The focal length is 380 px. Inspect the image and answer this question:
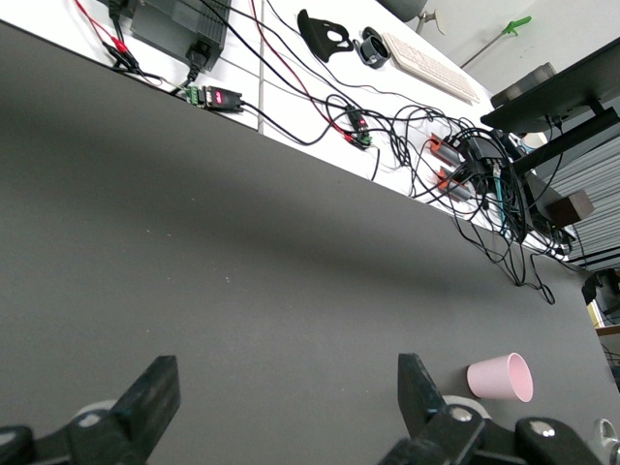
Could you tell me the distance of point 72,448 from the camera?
3.72 inches

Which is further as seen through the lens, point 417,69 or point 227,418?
point 417,69

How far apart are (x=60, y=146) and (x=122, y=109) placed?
93 mm

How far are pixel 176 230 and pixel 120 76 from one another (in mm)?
218

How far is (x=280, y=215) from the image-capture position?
0.548 metres

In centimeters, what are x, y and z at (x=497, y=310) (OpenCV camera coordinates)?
(40.3, 16.2, 81.8)

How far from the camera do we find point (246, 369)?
1.406 feet

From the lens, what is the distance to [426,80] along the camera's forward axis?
3.568ft

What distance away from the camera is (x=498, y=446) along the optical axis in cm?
9.9

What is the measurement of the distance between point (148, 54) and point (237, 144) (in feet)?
0.569

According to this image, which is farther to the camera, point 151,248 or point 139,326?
point 151,248

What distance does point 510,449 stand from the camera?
9.7 cm

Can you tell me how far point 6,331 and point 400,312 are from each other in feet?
1.678

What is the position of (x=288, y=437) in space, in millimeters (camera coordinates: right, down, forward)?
(-29, 230, 427)

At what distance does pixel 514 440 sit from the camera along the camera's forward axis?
98 millimetres

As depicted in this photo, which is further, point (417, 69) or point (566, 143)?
point (417, 69)

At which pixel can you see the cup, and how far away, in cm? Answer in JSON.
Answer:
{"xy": [501, 377], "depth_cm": 61.6}

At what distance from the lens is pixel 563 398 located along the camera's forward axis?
0.847 meters
